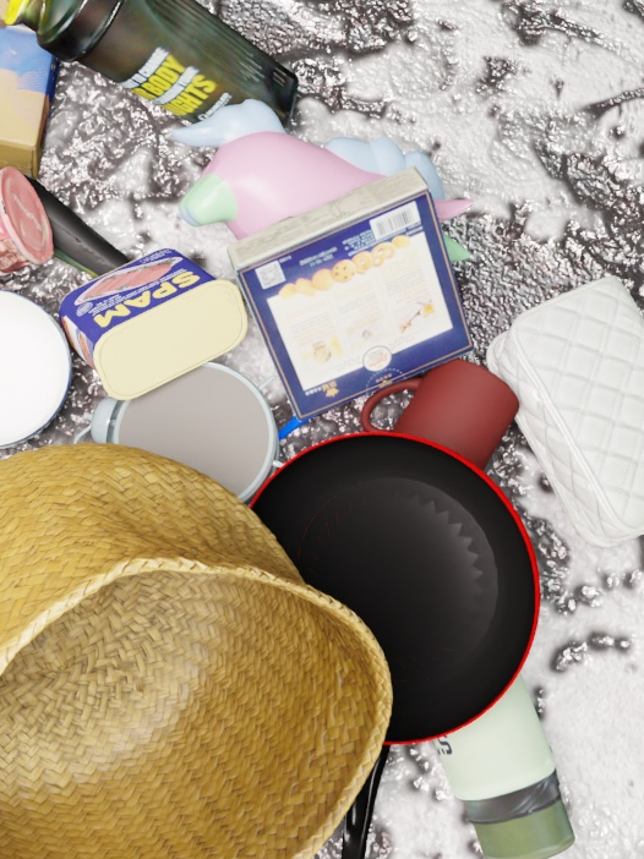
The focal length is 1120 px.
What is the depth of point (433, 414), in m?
0.822
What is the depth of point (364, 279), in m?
0.792
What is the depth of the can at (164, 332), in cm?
82.6
